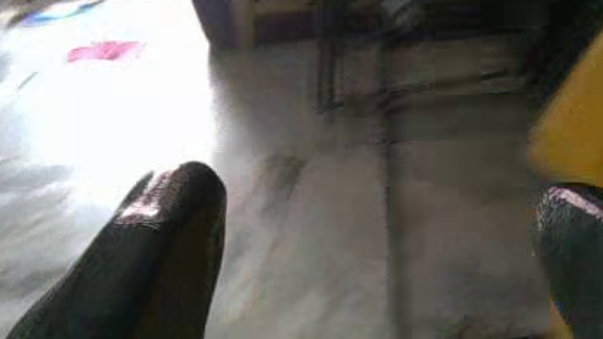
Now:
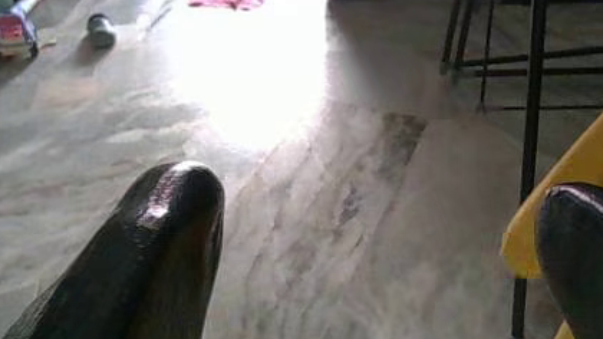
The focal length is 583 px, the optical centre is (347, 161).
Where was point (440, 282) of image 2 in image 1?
[327, 308]
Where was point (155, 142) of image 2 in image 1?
[27, 205]
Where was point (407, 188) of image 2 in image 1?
[290, 224]
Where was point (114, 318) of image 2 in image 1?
on the gripper
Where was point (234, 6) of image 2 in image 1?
[111, 61]
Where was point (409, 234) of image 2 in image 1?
[295, 267]
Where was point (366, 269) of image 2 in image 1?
[255, 305]
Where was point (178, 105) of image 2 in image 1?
[53, 165]
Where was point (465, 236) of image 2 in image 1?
[349, 262]
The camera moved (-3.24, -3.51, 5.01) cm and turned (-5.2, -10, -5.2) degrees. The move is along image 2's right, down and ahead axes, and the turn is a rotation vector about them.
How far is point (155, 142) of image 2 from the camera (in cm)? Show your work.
In image 1: (27, 205)
Lens distortion: small
Without the rotation = (27, 205) rotated by (5.2, 10, 5.2) degrees = (149, 128)
Shift in y = 128 - 142 = -14 px
Pixels from centre = 128 - 161 = -33 px
Depth = (focal length · move down - pixels from centre · move ahead) / shift = (583 · (-3.51) - (-33) · 5.01) / (-14) = (-2046.33 - (-165.33)) / (-14) = -1881 / (-14) = 134.4 cm
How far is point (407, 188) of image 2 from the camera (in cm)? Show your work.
In image 1: (290, 224)
Lens distortion: small
Without the rotation = (290, 224) rotated by (5.2, 10, 5.2) degrees = (389, 170)
Shift in x = 389 - 407 = -18 px
Pixels from centre = 389 - 347 = 42 px
Depth = (focal length · move right - pixels from centre · move ahead) / shift = (583 · (-3.24) - 42 · 5.01) / (-18) = (-1888.92 - 210.42) / (-18) = -2099.34 / (-18) = 116.6 cm
